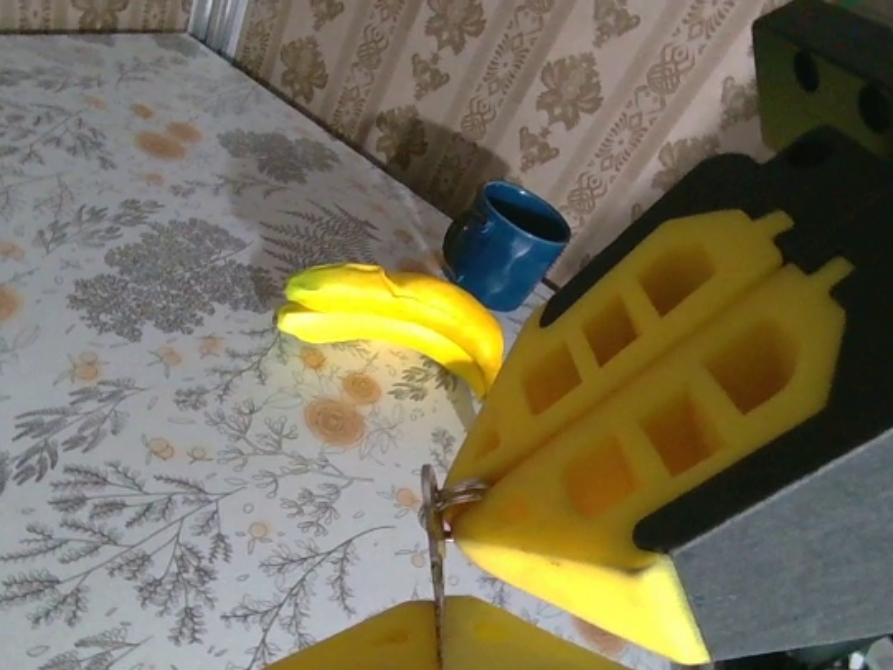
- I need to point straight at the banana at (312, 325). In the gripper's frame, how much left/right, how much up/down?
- Left: 81 mm, down: 73 mm.
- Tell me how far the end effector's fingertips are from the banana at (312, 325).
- Approximately 354 mm.
